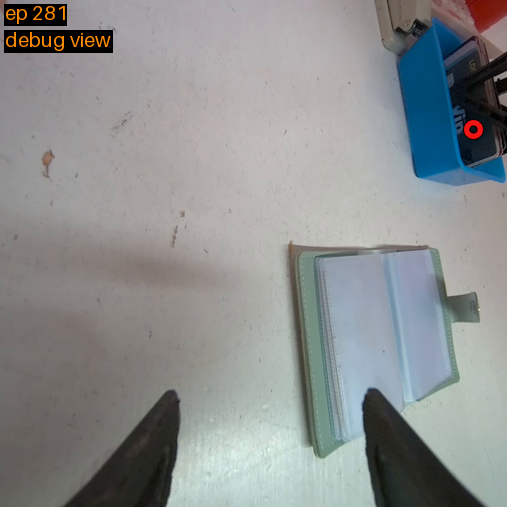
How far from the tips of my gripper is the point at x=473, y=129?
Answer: about 10.9 inches
